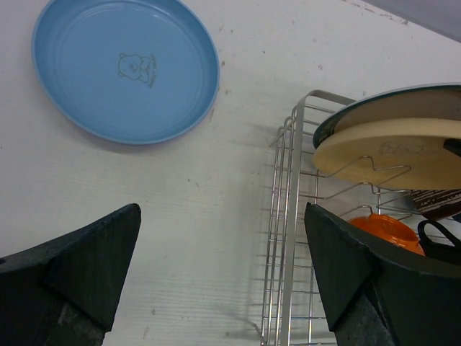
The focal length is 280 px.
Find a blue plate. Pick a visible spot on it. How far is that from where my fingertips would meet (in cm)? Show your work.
Where the fingertips would meet: pixel (219, 221), depth ≈ 14.8 cm
Blue plate: pixel (127, 69), depth ≈ 33.2 cm
Forward = object depth - fingertip depth = 33.2 - 14.8 = 18.4 cm
Right of the fingertips ≈ -12.0 cm
Down from the fingertips ≈ -15.0 cm
Total distance = sqrt(forward^2 + right^2 + down^2) = sqrt(18.4^2 + (-12.0)^2 + (-15.0)^2) = 26.6 cm
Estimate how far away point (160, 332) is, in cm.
31.0
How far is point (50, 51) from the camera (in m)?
0.30
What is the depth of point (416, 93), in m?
0.24
